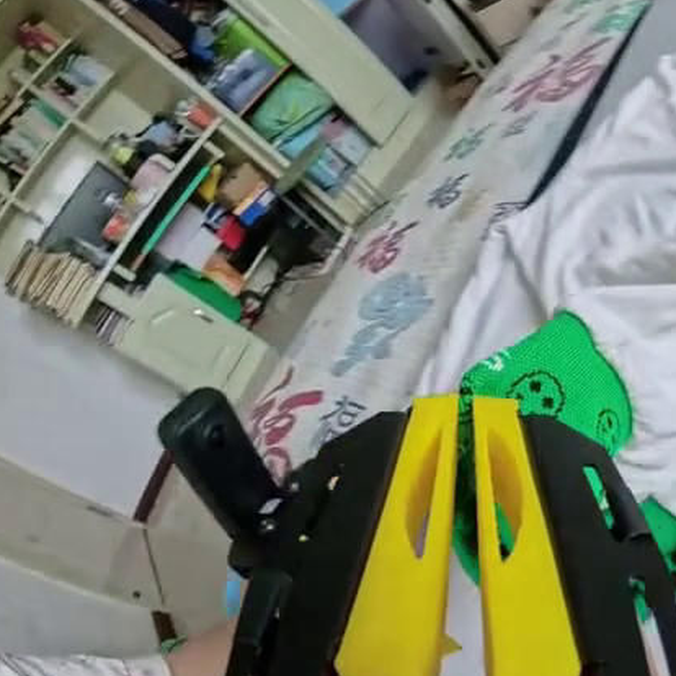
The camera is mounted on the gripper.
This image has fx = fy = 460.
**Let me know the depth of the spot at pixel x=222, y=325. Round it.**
The spot at pixel x=222, y=325 is at a depth of 2.85 metres.

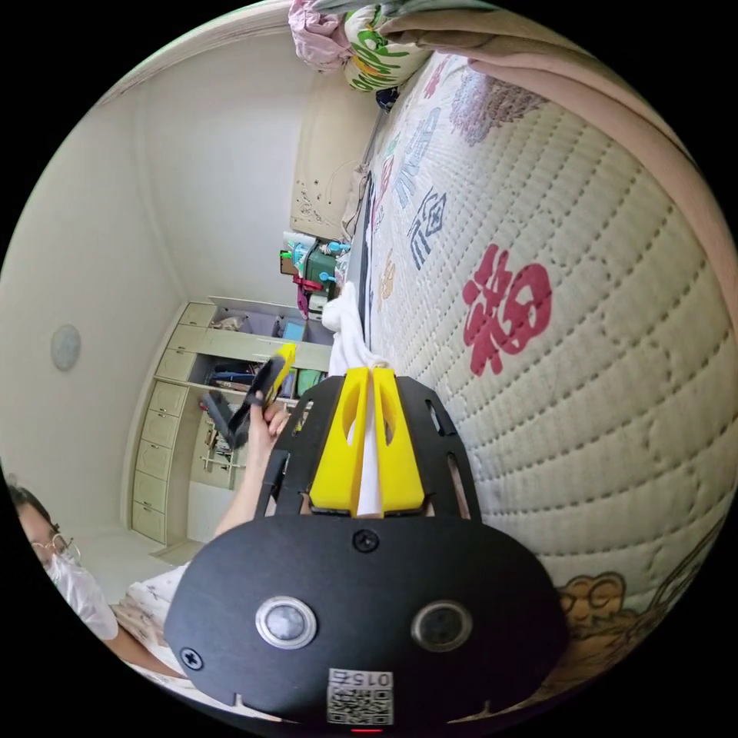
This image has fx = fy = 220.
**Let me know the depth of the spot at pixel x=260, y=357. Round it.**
The spot at pixel x=260, y=357 is at a depth of 3.38 metres.

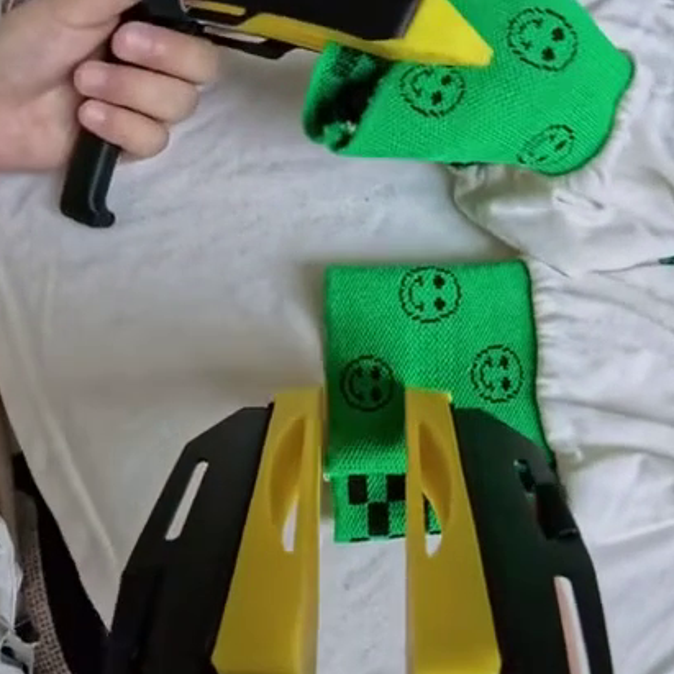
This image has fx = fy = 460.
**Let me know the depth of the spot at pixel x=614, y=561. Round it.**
The spot at pixel x=614, y=561 is at a depth of 0.21 metres.

